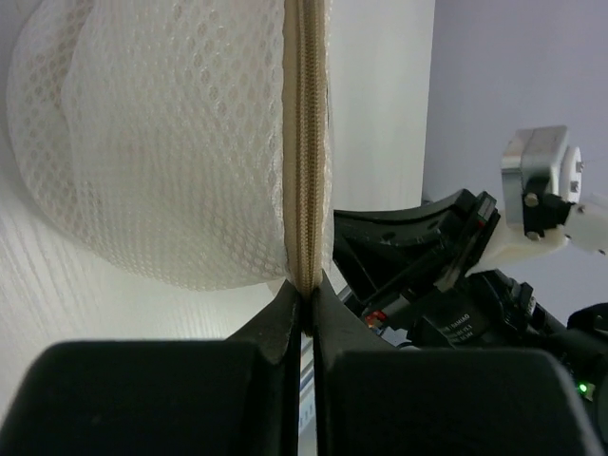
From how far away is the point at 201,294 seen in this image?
277 mm

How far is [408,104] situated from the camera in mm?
552

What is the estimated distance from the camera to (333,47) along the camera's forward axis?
0.360 m

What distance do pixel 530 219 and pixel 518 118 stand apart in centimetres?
54.5

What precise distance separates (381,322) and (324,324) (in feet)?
0.599

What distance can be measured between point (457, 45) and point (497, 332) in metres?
0.569

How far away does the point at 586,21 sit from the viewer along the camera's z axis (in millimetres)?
526

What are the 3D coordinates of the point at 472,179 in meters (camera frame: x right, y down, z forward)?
(0.312, -0.097, 0.708)

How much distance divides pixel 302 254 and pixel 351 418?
0.282 ft

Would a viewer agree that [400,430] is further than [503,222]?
No

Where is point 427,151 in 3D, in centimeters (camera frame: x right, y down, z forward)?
(23.4, -15.5, 73.1)

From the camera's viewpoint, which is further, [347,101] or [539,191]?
[347,101]

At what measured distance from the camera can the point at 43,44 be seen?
157 millimetres

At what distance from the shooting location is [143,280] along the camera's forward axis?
0.234m

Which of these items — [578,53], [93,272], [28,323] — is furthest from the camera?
[578,53]

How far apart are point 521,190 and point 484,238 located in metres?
0.044

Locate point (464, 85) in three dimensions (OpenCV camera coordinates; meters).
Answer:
(0.271, -0.254, 0.646)

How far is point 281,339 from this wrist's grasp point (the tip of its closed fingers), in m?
0.069

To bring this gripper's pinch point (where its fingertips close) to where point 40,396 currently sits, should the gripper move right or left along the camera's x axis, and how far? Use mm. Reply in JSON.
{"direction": "left", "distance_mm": 22}

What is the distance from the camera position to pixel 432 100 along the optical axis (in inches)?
26.95

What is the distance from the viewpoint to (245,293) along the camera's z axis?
0.321m

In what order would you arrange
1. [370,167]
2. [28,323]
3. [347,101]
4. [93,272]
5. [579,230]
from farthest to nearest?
[370,167] > [347,101] > [93,272] > [28,323] > [579,230]

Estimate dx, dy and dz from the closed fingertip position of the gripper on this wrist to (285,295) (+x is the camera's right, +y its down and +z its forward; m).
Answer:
(-0.005, 0.001, -0.038)

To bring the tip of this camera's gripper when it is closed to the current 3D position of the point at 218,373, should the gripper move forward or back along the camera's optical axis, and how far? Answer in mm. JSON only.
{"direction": "back", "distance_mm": 116}

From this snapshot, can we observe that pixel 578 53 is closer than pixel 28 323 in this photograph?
No

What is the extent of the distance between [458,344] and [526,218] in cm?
10.2

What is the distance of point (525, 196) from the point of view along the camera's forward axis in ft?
0.558
